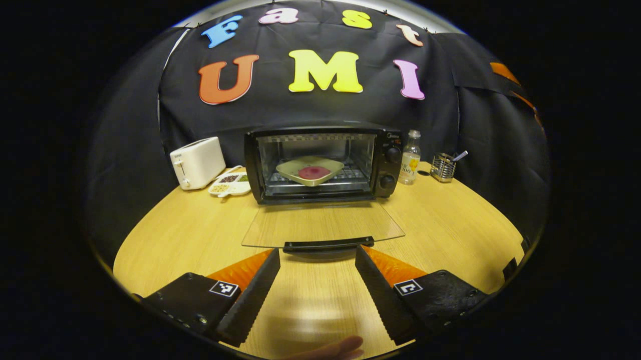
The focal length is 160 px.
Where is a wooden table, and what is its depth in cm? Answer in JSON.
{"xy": [450, 225], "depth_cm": 24.7}
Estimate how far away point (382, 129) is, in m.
0.27
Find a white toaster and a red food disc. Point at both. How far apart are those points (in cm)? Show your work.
White toaster: pixel (197, 161), depth ≈ 38.6 cm
Red food disc: pixel (314, 173), depth ≈ 36.8 cm
Difference in the image plane ≈ 36.7 cm
Depth difference = 38.6 − 36.8 = 1.8 cm
Distance = √(difference in the image plane² + depth difference²) = √(36.7² + 1.8²) = 36.7 cm
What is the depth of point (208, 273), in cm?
16.8
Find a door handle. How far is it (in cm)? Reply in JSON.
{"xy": [328, 245], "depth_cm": 21.0}
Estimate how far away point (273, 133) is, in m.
0.27
